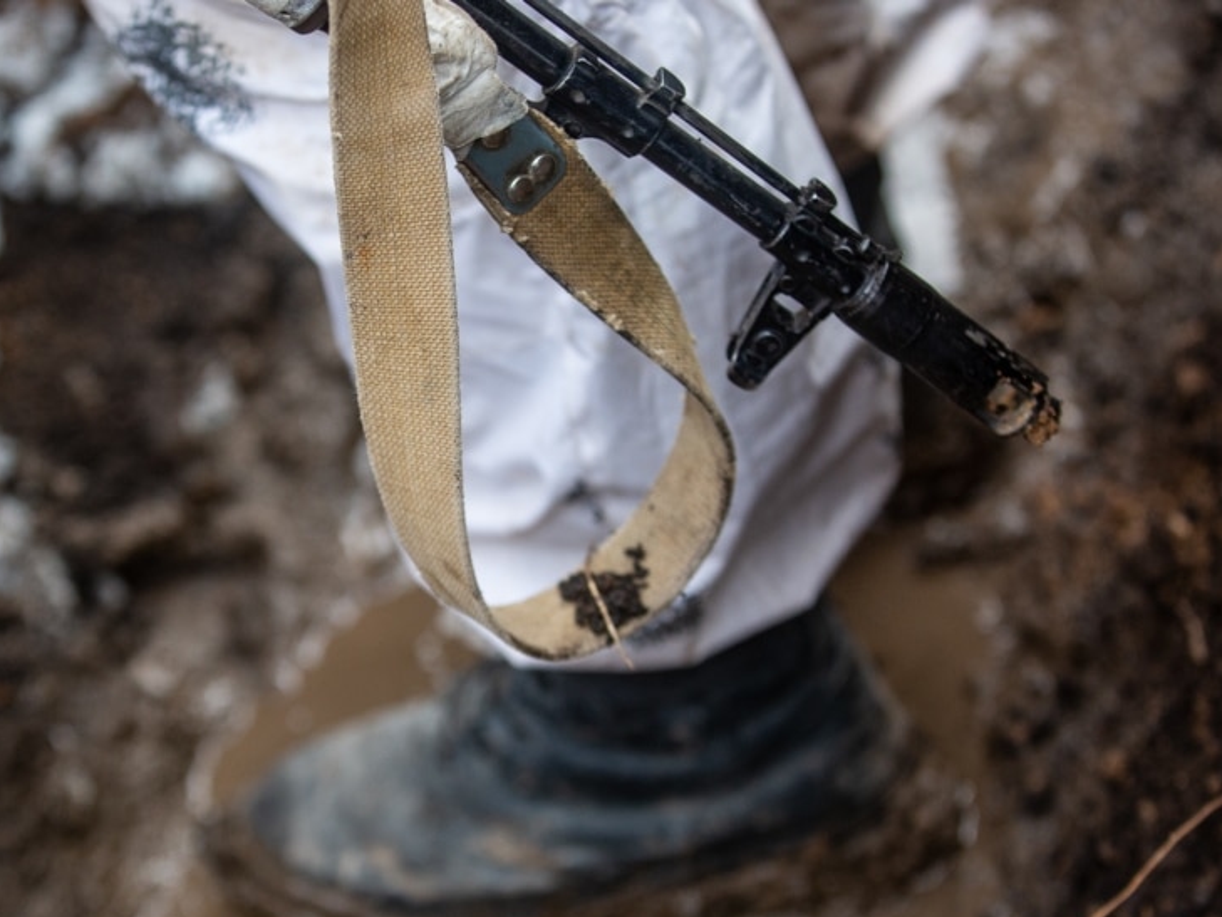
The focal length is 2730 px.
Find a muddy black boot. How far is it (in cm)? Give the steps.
Location: (569, 800)
Edge pixels: (218, 872), (900, 733)
Size in the image = √((900 - 218)² + (872 - 733)²) = 696 px
Physical size ≈ 29.0 cm
Distance = focal length · physical size / size in the image = 2730 · 29.0 / 696 = 113.8 cm
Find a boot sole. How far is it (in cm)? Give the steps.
Location: (631, 897)
Edge pixels: (245, 909), (963, 842)
Size in the image = √((963 - 245)² + (909 - 842)²) = 721 px
Physical size ≈ 30.0 cm
Distance = focal length · physical size / size in the image = 2730 · 30.0 / 721 = 113.6 cm
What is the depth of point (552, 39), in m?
0.860
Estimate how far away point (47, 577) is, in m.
1.292
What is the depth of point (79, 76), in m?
1.426
